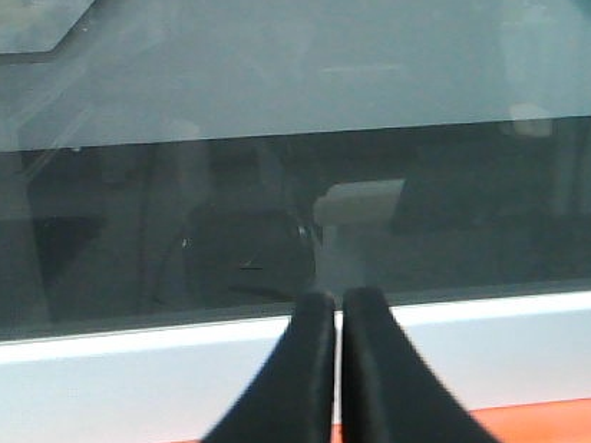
[request] Which one is deeper in the image, the point at (x=428, y=63) or the point at (x=405, y=194)?
[reply] When the point at (x=405, y=194) and the point at (x=428, y=63) are compared by camera distance, the farther is the point at (x=428, y=63).
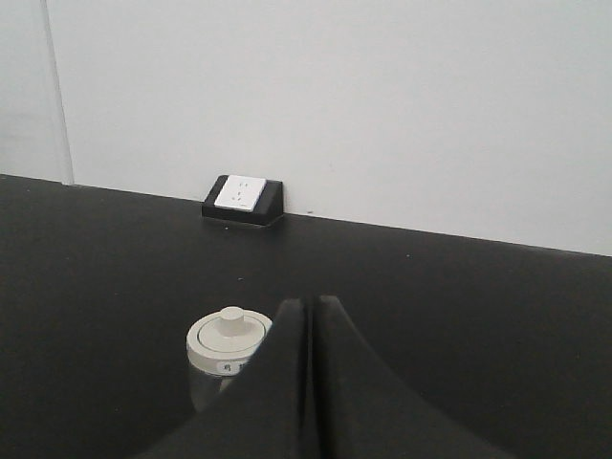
[request] Which one is deeper in the image, the point at (x=78, y=379) or the point at (x=215, y=137)?
[reply] When the point at (x=215, y=137) and the point at (x=78, y=379) are compared by camera distance, the farther is the point at (x=215, y=137).
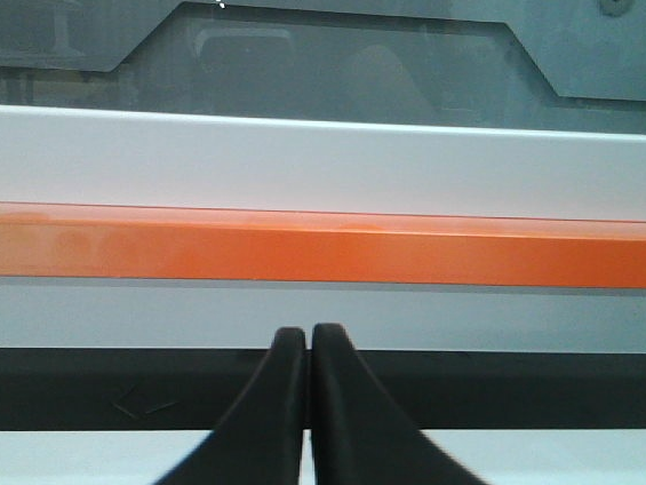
[request] Which one is deeper in the image, the point at (x=34, y=483) or the point at (x=591, y=58)?
[reply] When the point at (x=591, y=58) and the point at (x=34, y=483) are compared by camera distance, the farther is the point at (x=591, y=58).
